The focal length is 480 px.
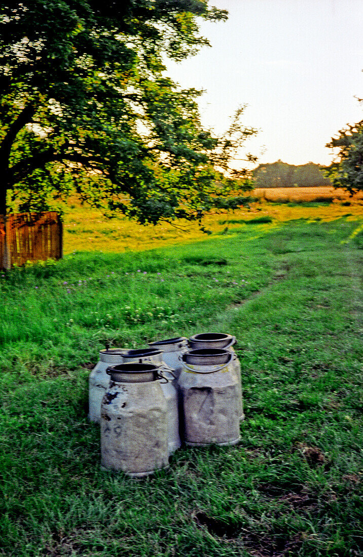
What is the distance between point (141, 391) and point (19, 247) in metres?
9.98

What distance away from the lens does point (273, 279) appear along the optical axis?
10406 millimetres

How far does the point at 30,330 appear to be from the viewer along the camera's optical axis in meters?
5.64

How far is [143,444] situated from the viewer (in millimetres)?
2768

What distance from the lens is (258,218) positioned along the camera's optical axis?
2369cm

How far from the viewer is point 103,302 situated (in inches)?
277

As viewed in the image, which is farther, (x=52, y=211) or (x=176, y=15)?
(x=52, y=211)

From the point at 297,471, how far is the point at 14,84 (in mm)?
8097

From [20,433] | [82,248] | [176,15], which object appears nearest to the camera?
[20,433]

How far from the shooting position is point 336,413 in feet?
11.7

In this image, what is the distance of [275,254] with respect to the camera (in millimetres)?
14711

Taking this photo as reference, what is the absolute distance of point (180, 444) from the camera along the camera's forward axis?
3.12 metres

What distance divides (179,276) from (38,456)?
6800 mm

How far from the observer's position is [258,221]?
77.0 ft

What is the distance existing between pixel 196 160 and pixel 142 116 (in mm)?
1325

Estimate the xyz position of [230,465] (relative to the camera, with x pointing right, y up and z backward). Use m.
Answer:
(0.29, -1.12, -2.86)

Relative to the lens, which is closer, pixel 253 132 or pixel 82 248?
pixel 253 132

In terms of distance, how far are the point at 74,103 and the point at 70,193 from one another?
14.0 feet

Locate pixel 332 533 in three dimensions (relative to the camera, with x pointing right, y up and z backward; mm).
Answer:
(717, -1214, -2271)

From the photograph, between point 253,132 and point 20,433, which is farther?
point 253,132

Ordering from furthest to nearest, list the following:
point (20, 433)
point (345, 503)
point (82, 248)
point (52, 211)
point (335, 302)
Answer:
point (82, 248), point (52, 211), point (335, 302), point (20, 433), point (345, 503)

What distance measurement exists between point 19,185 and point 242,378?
851cm

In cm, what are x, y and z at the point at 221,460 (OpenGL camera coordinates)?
(25, -112, -293)
